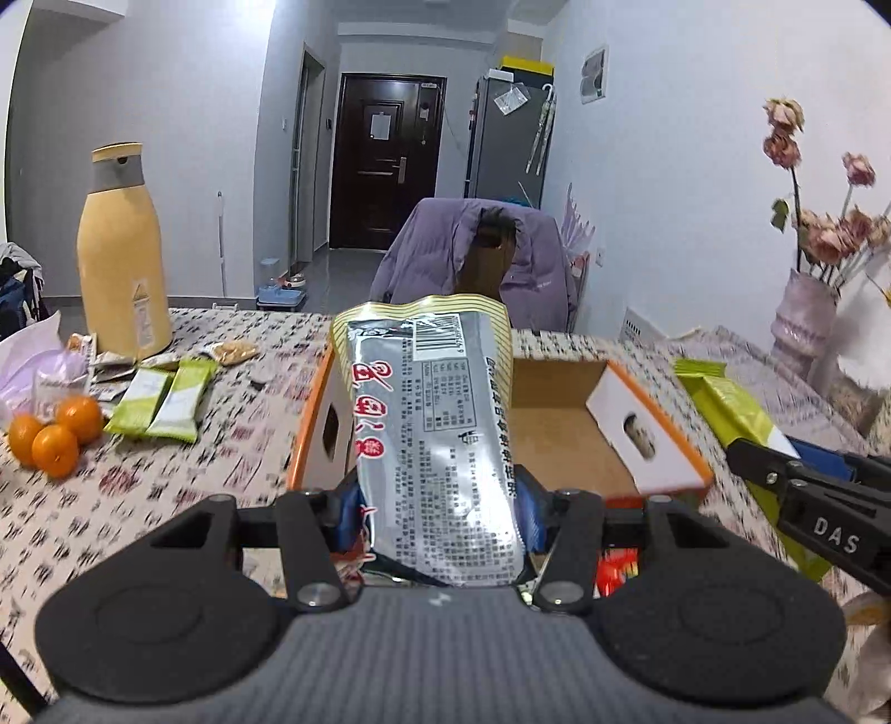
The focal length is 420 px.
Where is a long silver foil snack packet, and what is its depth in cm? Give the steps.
Location: (459, 448)
Opposite edges: (356, 449), (507, 438)
Apparent size = √((507 − 356)² + (449 − 438)²) = 151 px
True size ≈ 4.8 cm
Depth = focal length × true size / apparent size = 420 × 4.8 / 151 = 13.4 cm
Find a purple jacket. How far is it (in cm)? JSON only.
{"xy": [422, 265], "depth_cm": 119.6}
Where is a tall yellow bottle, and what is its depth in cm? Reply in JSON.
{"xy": [118, 237], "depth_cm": 40.5}
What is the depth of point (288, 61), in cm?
229.6
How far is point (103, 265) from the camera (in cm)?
40.5
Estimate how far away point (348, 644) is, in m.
0.047
